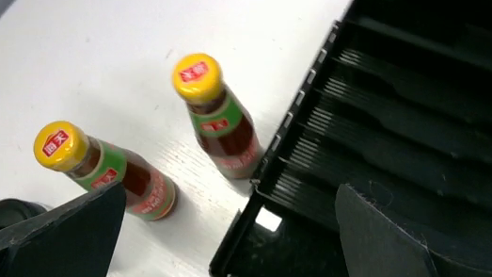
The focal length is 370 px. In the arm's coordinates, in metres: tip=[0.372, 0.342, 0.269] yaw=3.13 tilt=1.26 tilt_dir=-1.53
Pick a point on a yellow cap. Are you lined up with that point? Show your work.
Yellow cap: at (61, 143)
Where the gripper would land if lowered straight down: (278, 254)
Error right in the image ≈ -0.124 m
Error up in the image ≈ 0.052 m
Image right, in the arm's axes = (cos(yaw), sin(yaw)) = (cos(3.13), sin(3.13)) = (-1.000, 0.012)
Image up, in the arm's axes = (-sin(yaw), cos(yaw)) = (-0.012, -1.000)
Move = error right × image right + error up × image up = -0.124 × (-1.000, 0.012) + 0.052 × (-0.012, -1.000) = (0.123, -0.053) m
Goal = tip + move = (0.372, 0.342) + (0.123, -0.053) = (0.495, 0.289) m
Length of the move = √(0.123² + (-0.053)²) = 0.134 m
Lined up (within 0.02 m)? 0.134 ≥ 0.02, so no
